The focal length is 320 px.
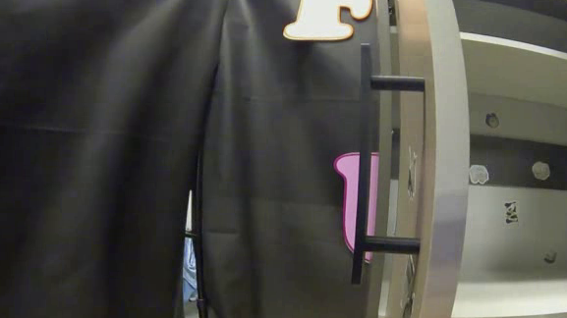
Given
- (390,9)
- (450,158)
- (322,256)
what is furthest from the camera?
(322,256)

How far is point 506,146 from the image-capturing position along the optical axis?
0.539 meters

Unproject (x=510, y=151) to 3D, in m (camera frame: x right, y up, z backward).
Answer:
(0.467, 0.039, -0.534)

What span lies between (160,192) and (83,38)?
1.229 ft

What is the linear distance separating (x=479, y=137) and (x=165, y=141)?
64.0cm

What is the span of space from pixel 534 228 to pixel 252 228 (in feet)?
2.137

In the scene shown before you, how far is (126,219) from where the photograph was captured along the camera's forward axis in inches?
20.09

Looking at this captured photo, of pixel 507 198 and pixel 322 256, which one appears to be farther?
pixel 322 256

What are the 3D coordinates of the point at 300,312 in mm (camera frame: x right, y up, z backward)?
(36, -432, -696)

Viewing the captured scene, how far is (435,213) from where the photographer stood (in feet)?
0.367

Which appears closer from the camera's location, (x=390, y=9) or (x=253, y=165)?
(x=390, y=9)

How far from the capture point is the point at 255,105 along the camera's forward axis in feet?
2.526

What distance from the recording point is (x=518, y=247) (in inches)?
19.76

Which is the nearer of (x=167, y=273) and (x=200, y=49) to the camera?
(x=167, y=273)

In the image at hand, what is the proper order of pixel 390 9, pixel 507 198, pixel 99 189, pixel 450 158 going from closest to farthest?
pixel 450 158 → pixel 390 9 → pixel 99 189 → pixel 507 198

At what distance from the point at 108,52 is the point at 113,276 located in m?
0.446

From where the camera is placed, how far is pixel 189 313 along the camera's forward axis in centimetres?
72.5

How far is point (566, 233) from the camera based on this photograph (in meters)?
0.461

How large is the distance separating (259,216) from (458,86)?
2.182 feet

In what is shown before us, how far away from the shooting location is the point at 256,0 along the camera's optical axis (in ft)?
2.701

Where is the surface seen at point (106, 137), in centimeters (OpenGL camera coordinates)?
(-30.1, 5.2, -47.9)

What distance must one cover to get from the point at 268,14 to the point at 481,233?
0.817m

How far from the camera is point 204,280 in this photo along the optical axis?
2.341 ft
